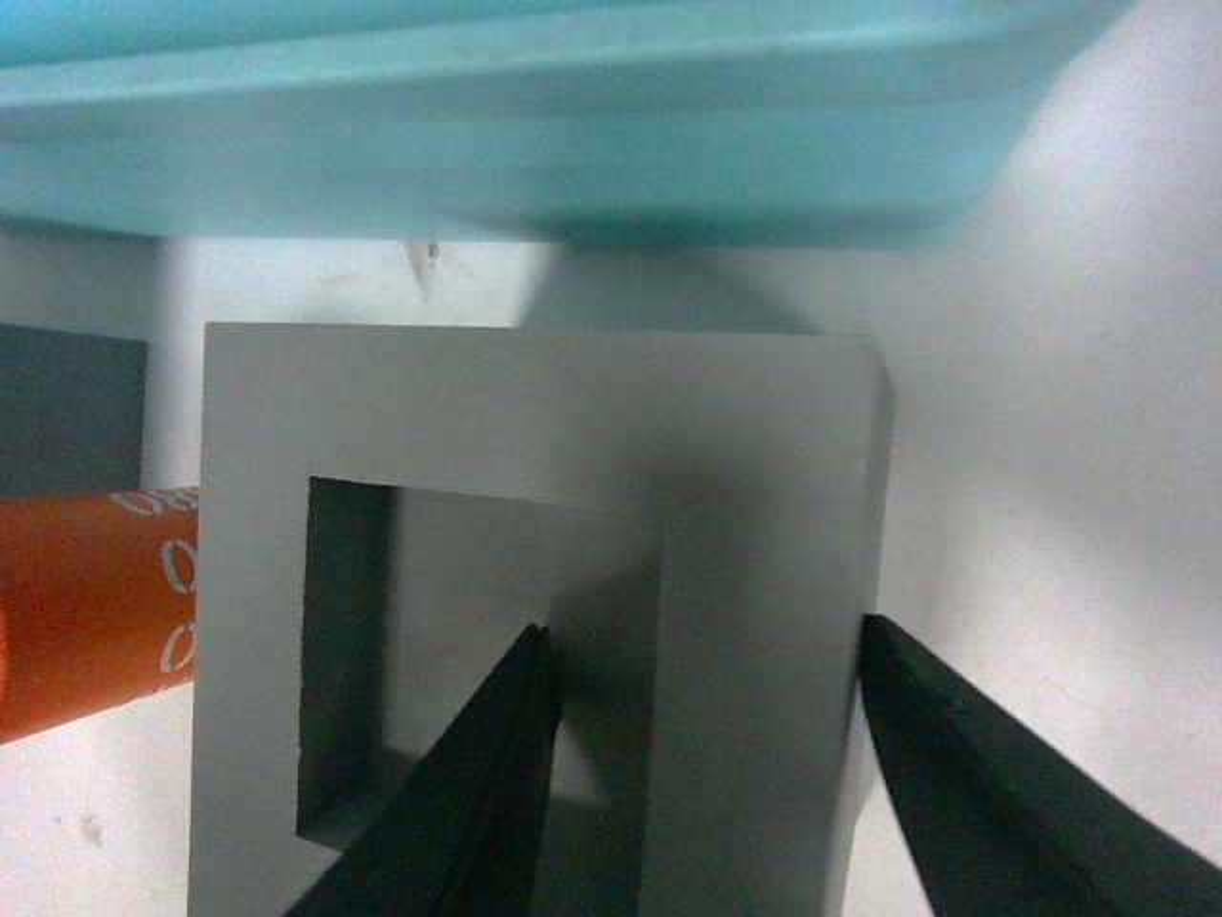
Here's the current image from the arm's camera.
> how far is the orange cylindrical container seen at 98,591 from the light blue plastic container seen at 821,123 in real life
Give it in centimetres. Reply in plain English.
The Euclidean distance from the light blue plastic container seen at 821,123 to the orange cylindrical container seen at 98,591 measures 14.8 cm.
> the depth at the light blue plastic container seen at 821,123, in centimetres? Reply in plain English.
As far as I can tell, the light blue plastic container seen at 821,123 is 7.6 cm from the camera.
